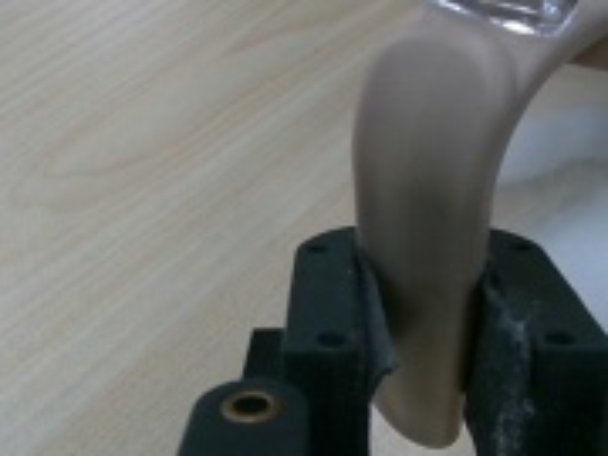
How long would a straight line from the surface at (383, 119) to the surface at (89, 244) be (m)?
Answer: Approx. 0.139 m
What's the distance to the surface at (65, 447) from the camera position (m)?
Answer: Approx. 0.152 m
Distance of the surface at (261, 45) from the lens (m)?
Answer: Approx. 0.243 m
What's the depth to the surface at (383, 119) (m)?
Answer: Approx. 0.067 m
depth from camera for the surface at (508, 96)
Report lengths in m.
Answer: Approx. 0.062 m
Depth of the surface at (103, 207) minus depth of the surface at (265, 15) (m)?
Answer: Approx. -0.056 m
